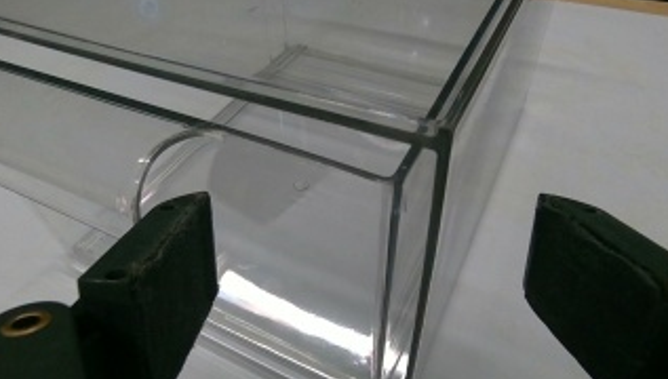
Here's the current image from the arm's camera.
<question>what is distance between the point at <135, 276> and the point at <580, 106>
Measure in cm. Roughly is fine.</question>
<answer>26</answer>
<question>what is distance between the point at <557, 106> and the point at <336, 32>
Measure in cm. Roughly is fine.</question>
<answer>14</answer>
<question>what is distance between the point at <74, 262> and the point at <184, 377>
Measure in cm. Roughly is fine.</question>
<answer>8</answer>
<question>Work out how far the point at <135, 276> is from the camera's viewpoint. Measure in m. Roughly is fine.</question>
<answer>0.06</answer>
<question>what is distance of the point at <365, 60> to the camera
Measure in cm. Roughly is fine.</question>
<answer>30</answer>
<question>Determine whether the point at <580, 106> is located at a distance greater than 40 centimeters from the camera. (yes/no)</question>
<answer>No</answer>
